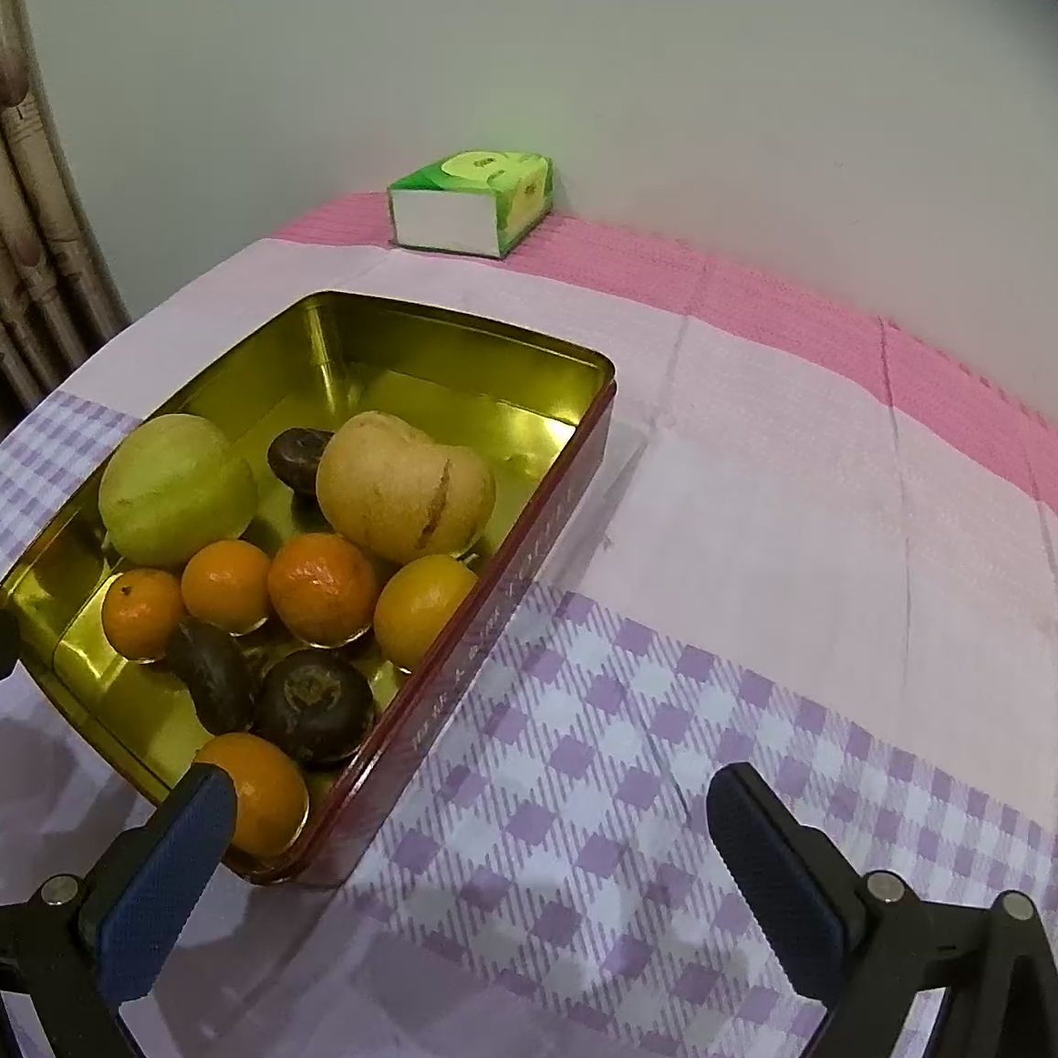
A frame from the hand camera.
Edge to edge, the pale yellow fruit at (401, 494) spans 6 cm.
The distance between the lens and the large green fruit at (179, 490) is 18 cm.
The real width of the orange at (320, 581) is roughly 4 cm.
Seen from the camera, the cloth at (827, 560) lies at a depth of 22 cm.
